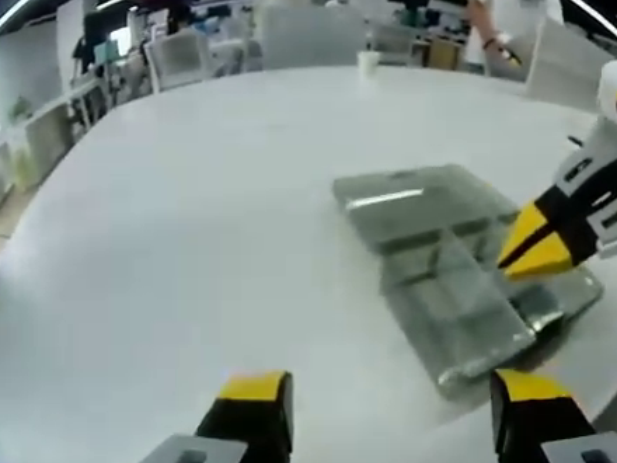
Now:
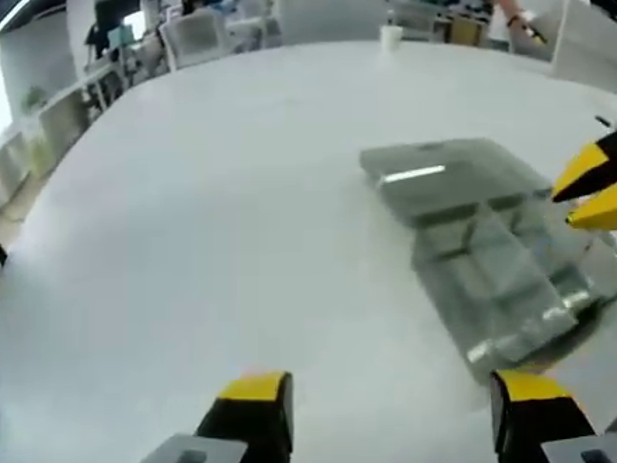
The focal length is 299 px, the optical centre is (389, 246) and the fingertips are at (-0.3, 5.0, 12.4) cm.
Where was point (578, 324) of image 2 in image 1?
[538, 342]
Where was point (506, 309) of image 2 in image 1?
[473, 329]
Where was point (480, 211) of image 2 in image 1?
[443, 237]
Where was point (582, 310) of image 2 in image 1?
[544, 328]
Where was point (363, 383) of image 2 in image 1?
[338, 401]
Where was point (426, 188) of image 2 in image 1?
[392, 215]
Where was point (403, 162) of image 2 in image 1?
[372, 189]
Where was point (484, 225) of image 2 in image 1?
[448, 250]
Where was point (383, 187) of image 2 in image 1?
[351, 214]
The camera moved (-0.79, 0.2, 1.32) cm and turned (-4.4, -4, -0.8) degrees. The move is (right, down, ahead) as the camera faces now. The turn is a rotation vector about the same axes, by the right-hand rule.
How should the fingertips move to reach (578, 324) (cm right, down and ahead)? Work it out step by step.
Match in image 1: (538, 342)
Lens distortion: too large to triangulate
Depth by eye ≈ 16.4 cm
Right of the camera ≈ 12.5 cm
Down from the camera ≈ 5.2 cm
From the fingertips = (right, down, depth) − fingertips = (12.5, 5.2, 16.4) − (-0.3, 5.0, 12.4) = (12.8, 0.2, 4.0) cm
Would the fingertips close on that exact spot? no
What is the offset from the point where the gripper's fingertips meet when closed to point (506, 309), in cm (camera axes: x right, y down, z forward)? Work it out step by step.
Match in image 1: (473, 329)
Lens distortion: too large to triangulate
Depth by eye ≈ 16.4 cm
Right of the camera ≈ 6.9 cm
Down from the camera ≈ 3.7 cm
From the fingertips = (right, down, depth) − fingertips = (6.9, 3.7, 16.4) − (-0.3, 5.0, 12.4) = (7.2, -1.3, 4.0) cm
Would the fingertips close on that exact spot? no
